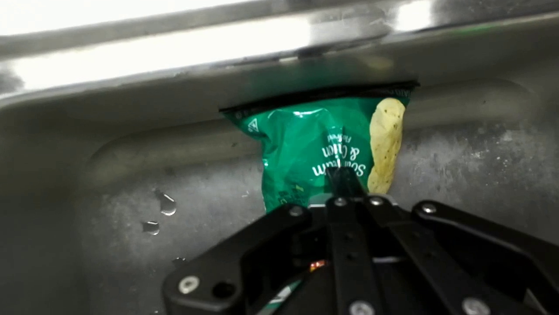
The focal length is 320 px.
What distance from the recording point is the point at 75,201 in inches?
9.11

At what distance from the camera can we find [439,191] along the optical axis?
25.3cm

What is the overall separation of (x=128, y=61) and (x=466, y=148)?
24.2 centimetres

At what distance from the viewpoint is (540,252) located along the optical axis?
0.09 m

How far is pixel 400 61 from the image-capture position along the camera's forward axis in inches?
6.33

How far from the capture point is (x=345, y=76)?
6.75 inches

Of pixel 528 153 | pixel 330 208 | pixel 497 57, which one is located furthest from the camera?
pixel 528 153

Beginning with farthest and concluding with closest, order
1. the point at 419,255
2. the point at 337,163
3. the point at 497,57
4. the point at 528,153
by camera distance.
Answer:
the point at 528,153
the point at 497,57
the point at 337,163
the point at 419,255

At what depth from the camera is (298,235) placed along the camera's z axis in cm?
11.5

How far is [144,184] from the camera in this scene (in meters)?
0.25

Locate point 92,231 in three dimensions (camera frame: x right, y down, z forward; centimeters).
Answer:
(-14.4, 5.9, 24.2)

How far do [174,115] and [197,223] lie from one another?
9.5 centimetres

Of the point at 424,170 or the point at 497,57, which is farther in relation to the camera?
the point at 424,170

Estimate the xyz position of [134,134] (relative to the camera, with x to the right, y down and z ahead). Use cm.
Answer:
(-11.0, -1.4, 23.7)

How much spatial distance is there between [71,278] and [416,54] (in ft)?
0.85

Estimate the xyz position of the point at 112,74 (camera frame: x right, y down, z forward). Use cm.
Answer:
(-7.2, -3.3, 13.5)

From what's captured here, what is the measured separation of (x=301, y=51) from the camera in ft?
0.45

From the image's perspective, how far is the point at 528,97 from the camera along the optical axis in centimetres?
23.7

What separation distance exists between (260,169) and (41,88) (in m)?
0.15

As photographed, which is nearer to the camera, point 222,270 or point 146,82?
point 222,270

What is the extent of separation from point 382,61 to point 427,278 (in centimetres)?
11.1

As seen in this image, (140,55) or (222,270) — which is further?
(140,55)

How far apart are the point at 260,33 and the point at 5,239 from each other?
0.17m
